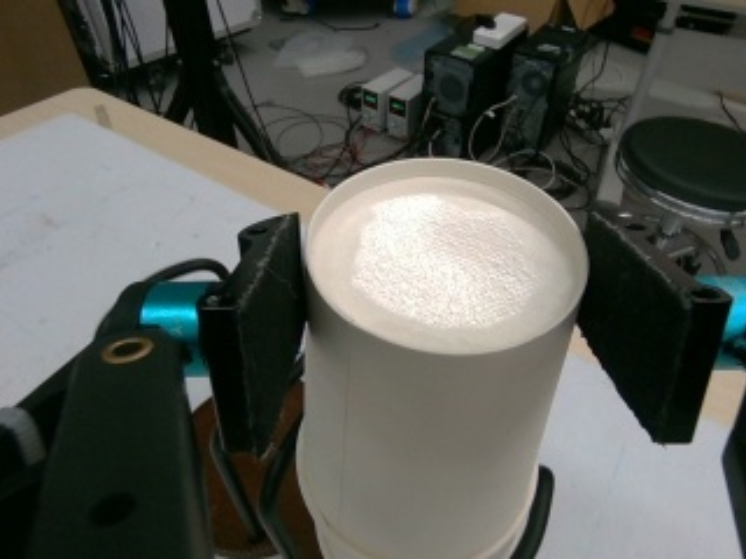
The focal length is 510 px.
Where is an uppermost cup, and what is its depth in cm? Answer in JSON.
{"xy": [444, 343], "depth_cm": 8.4}
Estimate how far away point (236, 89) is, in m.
2.088
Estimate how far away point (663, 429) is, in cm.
8.1
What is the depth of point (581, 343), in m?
0.374
